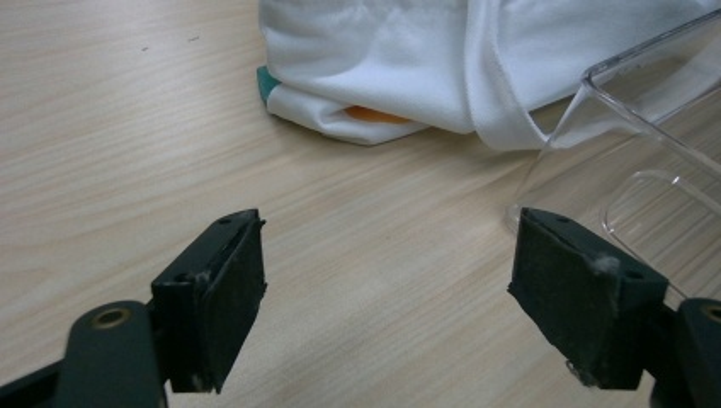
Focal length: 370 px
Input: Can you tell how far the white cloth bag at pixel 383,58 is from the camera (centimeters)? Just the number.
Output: 19.3
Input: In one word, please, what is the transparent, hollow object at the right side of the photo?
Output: Container
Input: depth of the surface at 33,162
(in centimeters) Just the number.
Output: 18.5
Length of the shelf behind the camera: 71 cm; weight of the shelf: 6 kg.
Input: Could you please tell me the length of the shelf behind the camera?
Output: The shelf behind the camera is 71 cm long.
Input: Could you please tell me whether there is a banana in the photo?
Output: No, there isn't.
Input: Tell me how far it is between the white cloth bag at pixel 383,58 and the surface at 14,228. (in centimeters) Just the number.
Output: 18.9
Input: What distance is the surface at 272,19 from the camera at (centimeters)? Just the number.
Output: 17.4
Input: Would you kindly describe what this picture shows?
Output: A gripper's two black jaws are open above a light wood-grain surface, with white fabric at the top and a clear plastic container on the right.
